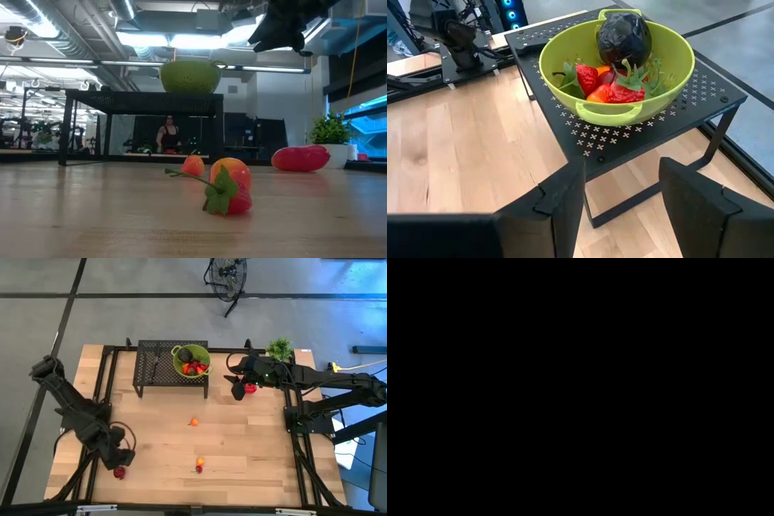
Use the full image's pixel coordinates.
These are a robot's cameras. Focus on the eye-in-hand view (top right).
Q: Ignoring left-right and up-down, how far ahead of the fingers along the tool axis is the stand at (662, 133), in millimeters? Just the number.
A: 141
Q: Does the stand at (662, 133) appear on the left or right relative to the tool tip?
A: right
